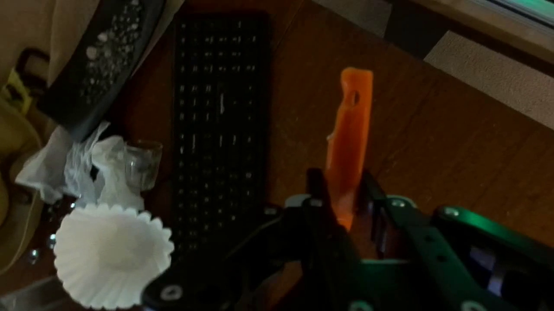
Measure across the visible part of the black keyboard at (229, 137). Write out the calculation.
True size ≈ 13.0 cm
Edge pixels: (174, 136), (266, 138)
Apparent size = √((266 − 174)² + (138 − 136)²) = 92 px
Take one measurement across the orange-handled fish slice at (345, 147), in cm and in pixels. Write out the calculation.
True size ≈ 1.8 cm
Edge pixels: (328, 145), (365, 151)
Apparent size = √((365 − 328)² + (151 − 145)²) = 37 px
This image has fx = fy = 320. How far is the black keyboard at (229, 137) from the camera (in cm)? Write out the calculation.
Depth = focal length × true size ÷ apparent size = 320 × 13.0 ÷ 92 = 45.2 cm
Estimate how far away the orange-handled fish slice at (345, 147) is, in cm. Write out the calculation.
Depth = focal length × true size ÷ apparent size = 320 × 1.8 ÷ 37 = 15.6 cm
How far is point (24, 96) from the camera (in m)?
0.50
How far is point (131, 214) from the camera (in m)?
0.42
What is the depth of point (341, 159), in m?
0.16
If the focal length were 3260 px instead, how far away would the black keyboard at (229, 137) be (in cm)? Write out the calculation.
Depth = focal length × true size ÷ apparent size = 3260 × 13.0 ÷ 92 = 460.7 cm
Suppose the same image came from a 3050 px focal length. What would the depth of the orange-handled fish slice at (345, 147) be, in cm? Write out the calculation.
Depth = focal length × true size ÷ apparent size = 3050 × 1.8 ÷ 37 = 148.4 cm
